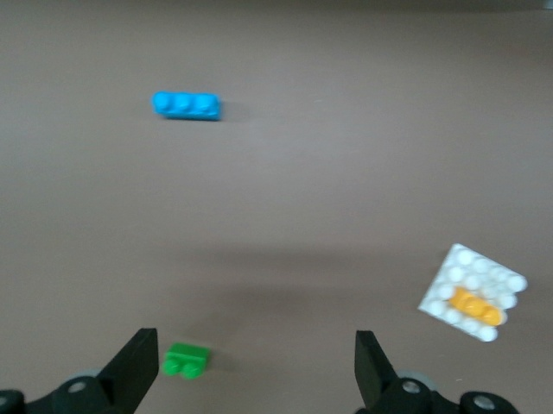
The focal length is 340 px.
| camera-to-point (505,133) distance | 54.0 cm |
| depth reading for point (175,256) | 56.8 cm |
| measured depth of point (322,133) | 54.7 cm |
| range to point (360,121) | 54.4 cm |
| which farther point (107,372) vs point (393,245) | point (393,245) |
